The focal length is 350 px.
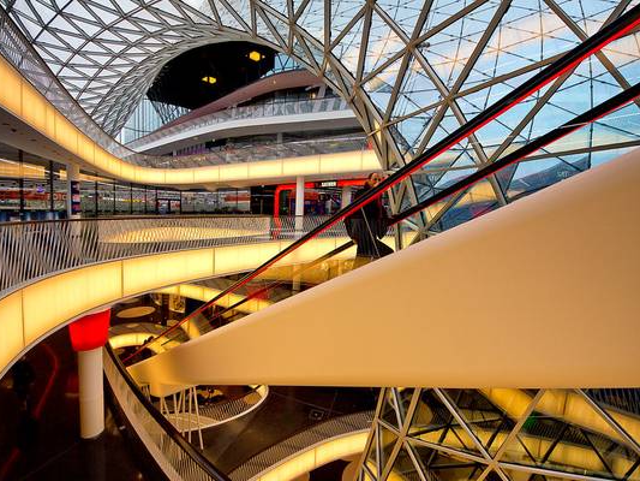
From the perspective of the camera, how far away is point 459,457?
9385mm

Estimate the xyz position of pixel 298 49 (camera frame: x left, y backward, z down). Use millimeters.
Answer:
(1318, -21221, -11412)

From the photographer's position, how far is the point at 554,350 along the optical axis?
1624 millimetres

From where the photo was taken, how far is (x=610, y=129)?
24.6 ft

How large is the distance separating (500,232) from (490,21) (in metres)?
11.5

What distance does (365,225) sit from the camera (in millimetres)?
6371

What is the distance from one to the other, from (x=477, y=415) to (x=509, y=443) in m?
1.51

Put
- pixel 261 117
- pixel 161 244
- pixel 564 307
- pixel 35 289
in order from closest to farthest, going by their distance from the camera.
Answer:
pixel 564 307, pixel 35 289, pixel 161 244, pixel 261 117

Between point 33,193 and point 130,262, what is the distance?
13.8 meters

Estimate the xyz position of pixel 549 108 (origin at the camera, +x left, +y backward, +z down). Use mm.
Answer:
(-5899, -9313, -3388)

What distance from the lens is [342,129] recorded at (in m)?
40.3

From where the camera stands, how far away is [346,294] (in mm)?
2373

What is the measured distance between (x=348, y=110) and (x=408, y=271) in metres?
32.4

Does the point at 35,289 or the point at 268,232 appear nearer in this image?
the point at 35,289

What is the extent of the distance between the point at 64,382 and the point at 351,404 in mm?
15846

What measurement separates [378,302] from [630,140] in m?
8.20

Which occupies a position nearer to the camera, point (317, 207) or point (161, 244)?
point (161, 244)

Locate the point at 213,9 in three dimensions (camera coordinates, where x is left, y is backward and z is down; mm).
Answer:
(7184, -23548, -15491)

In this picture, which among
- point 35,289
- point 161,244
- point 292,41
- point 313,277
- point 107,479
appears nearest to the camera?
point 313,277

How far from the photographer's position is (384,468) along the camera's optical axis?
11080 millimetres

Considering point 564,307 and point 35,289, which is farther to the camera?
point 35,289

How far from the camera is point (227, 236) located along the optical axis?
18.2 metres

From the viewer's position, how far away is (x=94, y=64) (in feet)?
126
